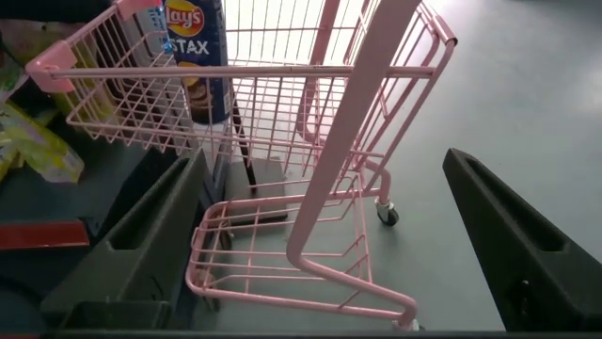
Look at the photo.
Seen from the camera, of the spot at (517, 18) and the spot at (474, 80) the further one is the spot at (517, 18).
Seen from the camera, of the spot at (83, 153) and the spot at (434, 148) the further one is the spot at (434, 148).
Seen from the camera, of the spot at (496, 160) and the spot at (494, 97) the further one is the spot at (494, 97).
